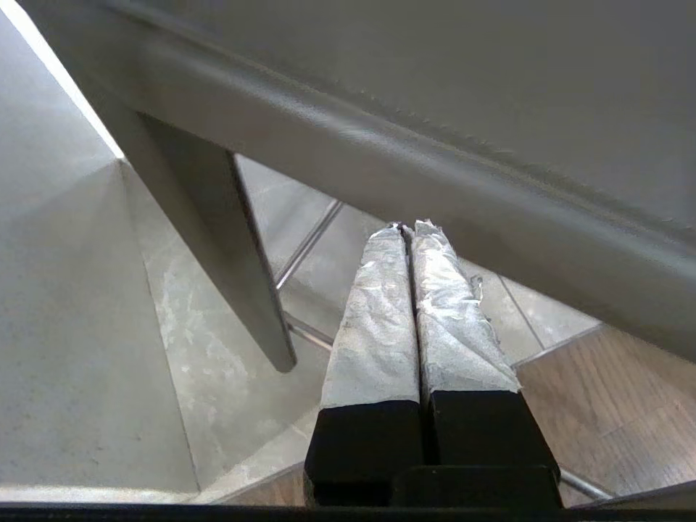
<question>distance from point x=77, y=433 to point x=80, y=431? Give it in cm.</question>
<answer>0.7 cm</answer>
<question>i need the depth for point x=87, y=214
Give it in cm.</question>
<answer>61.0 cm</answer>
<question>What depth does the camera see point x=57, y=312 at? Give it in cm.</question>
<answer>44.3 cm</answer>
